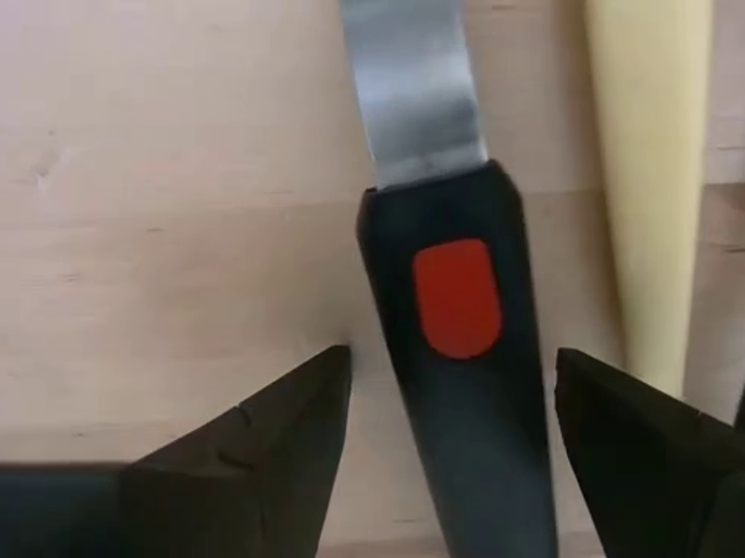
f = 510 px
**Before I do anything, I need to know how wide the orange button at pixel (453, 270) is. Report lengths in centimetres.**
~1.3 centimetres

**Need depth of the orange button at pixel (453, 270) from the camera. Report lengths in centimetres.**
~7.8 centimetres

